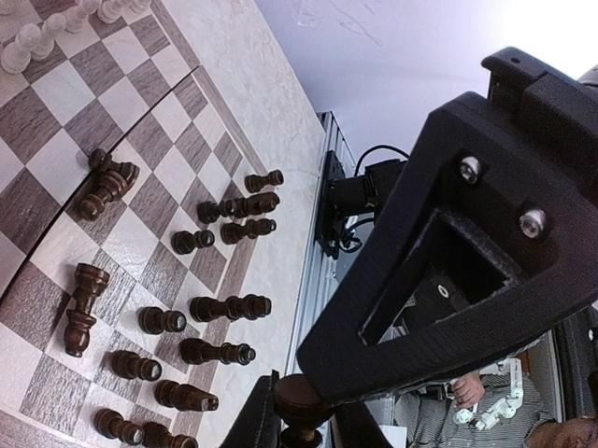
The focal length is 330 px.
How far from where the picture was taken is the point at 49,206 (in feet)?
0.406

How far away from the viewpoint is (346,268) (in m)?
0.561

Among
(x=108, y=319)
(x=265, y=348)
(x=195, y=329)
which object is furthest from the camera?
(x=265, y=348)

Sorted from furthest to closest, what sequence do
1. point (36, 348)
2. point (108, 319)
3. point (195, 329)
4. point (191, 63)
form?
point (191, 63) > point (195, 329) > point (108, 319) > point (36, 348)

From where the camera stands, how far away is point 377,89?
0.602 m

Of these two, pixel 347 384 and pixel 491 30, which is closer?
pixel 347 384

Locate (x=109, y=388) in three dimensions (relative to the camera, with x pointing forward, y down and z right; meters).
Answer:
(0.134, 0.083, -0.096)

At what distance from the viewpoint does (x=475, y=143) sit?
2.89 inches

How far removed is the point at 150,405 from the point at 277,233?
0.248 metres

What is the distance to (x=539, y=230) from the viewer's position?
6.1 centimetres

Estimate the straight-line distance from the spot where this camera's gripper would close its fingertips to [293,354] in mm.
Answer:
282

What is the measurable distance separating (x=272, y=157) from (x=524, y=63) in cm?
33.9

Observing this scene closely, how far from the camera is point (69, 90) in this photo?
13.6 centimetres

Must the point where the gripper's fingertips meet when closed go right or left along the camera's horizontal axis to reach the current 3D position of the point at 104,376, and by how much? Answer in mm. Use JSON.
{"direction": "left", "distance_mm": 99}

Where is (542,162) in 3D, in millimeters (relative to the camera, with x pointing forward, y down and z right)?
(64, -15, 59)

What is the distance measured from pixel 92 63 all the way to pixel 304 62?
1.615 feet

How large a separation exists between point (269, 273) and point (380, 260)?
0.916 feet

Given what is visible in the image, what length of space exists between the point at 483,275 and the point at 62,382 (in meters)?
0.172

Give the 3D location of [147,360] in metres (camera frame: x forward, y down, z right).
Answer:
(0.136, 0.065, -0.073)

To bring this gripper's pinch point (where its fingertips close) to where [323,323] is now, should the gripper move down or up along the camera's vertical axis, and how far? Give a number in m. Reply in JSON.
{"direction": "up", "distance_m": 0.028}

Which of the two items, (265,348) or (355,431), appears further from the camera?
(265,348)

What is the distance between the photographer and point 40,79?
0.120m

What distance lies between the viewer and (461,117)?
3.02 inches

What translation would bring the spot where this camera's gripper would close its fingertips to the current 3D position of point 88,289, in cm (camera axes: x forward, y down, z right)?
(3.2, -2.1, -9.7)

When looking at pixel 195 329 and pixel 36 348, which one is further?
pixel 195 329

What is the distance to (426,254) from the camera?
8.9 centimetres

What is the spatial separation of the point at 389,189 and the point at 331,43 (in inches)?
11.66
